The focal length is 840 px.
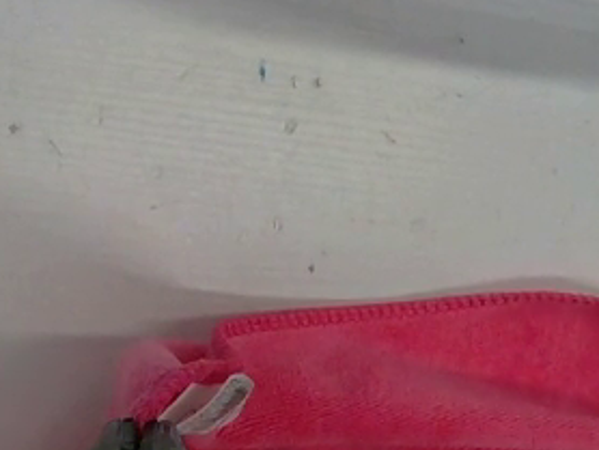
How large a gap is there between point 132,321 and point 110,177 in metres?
0.044

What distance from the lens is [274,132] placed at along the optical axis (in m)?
0.266

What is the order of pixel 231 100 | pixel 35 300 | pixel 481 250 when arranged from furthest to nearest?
pixel 481 250
pixel 231 100
pixel 35 300

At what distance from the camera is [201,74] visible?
0.257 metres

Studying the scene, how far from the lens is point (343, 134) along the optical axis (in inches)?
10.82

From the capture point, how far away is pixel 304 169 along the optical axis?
0.886 ft

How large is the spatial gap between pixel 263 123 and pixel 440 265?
0.254 feet

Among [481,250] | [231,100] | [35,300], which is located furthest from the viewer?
[481,250]

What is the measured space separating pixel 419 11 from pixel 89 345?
0.150 meters

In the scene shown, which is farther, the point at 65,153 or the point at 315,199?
the point at 315,199

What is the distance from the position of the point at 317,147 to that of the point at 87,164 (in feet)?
0.240

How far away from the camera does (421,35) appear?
284mm

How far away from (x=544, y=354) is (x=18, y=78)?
191 millimetres

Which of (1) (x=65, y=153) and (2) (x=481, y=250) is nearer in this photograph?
(1) (x=65, y=153)

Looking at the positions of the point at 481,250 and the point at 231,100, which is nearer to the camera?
the point at 231,100

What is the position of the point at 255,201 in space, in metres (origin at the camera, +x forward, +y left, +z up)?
(0.264, 0.014, 0.007)

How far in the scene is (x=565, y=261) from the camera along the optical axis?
308mm

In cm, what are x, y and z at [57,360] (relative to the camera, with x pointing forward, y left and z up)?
(24.3, 7.2, -4.0)

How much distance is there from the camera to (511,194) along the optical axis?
29.8 cm

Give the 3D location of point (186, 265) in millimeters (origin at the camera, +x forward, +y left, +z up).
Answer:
(257, 35, -13)

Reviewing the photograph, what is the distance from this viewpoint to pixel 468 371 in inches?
11.06

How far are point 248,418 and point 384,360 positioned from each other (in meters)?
0.049

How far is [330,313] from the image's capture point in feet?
0.884
